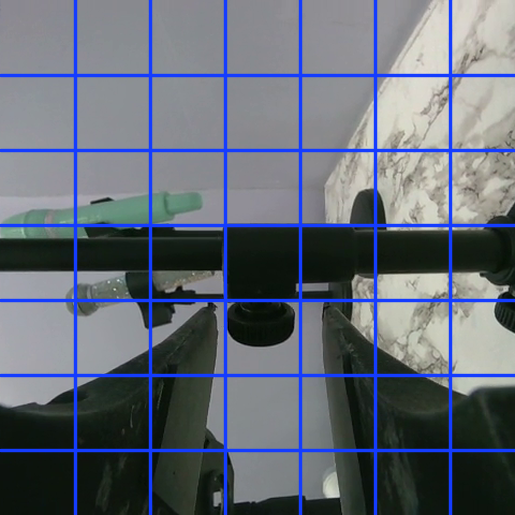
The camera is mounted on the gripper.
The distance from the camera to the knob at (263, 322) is 5 inches.
